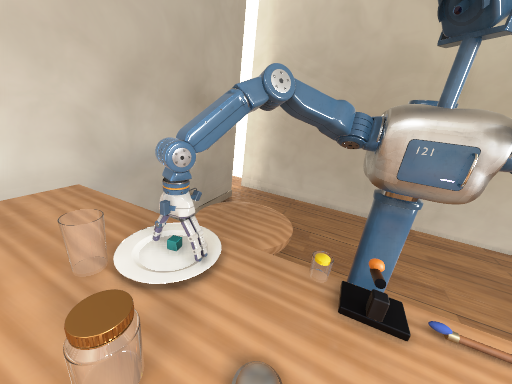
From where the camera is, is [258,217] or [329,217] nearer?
[258,217]

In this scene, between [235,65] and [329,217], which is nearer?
[235,65]

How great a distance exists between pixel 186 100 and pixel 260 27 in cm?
173.4

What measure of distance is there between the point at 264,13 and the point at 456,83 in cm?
290.7

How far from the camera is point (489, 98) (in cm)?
211.2

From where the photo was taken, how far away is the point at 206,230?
672 millimetres

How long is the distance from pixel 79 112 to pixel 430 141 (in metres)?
1.570

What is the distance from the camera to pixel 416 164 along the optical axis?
0.611 m

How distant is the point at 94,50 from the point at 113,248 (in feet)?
3.929

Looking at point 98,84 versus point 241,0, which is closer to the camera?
point 98,84

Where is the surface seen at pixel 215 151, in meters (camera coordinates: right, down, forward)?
(-0.457, -0.457, 2.450)

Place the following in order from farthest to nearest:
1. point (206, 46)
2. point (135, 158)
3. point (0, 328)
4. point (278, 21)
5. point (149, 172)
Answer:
1. point (278, 21)
2. point (206, 46)
3. point (149, 172)
4. point (135, 158)
5. point (0, 328)

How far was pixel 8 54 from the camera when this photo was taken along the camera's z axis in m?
0.898

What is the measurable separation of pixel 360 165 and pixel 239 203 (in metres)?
2.171

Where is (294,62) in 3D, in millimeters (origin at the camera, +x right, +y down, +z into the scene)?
(484, -1627, 2726)

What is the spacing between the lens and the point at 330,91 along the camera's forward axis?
2.650 meters

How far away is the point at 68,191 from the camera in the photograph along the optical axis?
0.857 meters

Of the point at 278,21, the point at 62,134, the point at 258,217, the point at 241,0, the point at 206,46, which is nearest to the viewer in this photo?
the point at 258,217

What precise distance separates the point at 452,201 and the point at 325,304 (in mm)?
486

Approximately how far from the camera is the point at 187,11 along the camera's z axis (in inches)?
65.08

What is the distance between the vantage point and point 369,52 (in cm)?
239.4

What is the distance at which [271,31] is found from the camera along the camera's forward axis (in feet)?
8.980

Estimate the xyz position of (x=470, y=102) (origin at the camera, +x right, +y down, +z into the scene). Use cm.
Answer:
(215.0, -89.7, 217.4)
